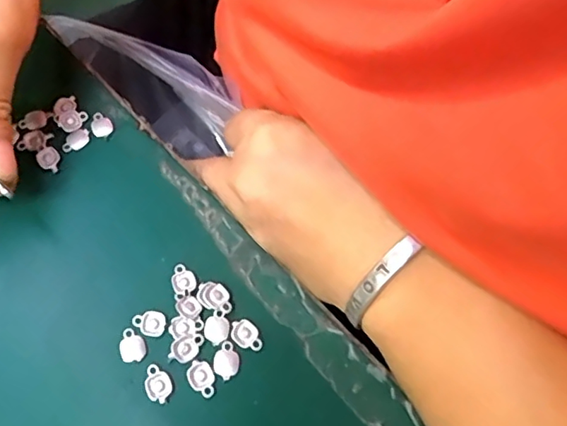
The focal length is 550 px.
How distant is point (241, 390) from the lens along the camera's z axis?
214 mm

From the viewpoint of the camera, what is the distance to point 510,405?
18.0cm

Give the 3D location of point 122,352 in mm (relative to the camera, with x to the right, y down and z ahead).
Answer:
(-64, 55, 212)

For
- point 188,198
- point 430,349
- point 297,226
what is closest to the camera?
point 430,349

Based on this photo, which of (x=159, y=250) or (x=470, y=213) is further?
(x=159, y=250)

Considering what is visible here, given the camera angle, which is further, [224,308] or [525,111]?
[224,308]

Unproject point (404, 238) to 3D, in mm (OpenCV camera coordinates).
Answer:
(41, 9, 197)

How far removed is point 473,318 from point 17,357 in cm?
16.7

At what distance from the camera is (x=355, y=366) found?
0.225 meters

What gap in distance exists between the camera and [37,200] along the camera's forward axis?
0.233 m

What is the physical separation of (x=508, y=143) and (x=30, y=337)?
0.599ft

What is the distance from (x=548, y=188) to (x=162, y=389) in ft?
0.486

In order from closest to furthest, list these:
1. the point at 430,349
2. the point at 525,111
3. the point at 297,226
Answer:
the point at 525,111 → the point at 430,349 → the point at 297,226

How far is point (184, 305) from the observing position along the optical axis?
0.222m

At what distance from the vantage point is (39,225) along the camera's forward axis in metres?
0.228

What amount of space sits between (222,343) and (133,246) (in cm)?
5.6

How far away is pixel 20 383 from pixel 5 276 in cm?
4.4

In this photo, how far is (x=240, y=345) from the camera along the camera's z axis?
220 millimetres

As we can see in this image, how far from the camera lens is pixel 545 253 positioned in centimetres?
15.9

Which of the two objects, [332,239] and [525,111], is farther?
[332,239]

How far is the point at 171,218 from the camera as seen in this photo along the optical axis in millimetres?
238

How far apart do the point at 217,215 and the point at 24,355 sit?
0.317 feet

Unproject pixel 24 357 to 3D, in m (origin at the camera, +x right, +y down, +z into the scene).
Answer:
(-0.101, 0.056, 0.207)
